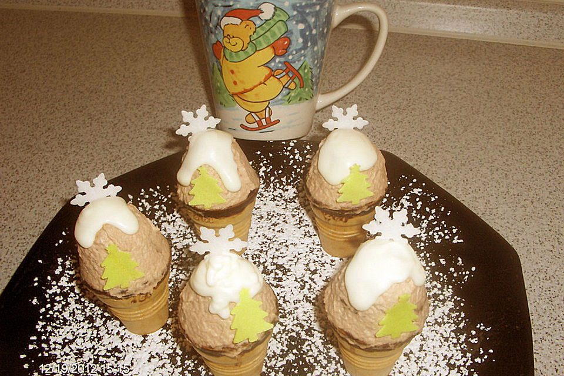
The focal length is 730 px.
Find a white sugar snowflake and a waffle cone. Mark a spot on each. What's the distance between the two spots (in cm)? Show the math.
White sugar snowflake: pixel (218, 241), depth ≈ 36.9 cm
Waffle cone: pixel (141, 308), depth ≈ 39.7 cm
Difference across the image ≈ 5.9 cm
Depth difference = 39.7 - 36.9 = 2.8 cm
Straight-line distance = √(difference across the image² + depth difference²) = √(5.9² + 2.8²) = 6.5 cm
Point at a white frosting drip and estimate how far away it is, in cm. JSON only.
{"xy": [380, 270], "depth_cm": 35.8}
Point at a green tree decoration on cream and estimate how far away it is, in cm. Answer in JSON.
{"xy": [248, 318], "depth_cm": 36.0}
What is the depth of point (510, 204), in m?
0.50
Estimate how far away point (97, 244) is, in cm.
38.5
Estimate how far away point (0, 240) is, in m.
0.48
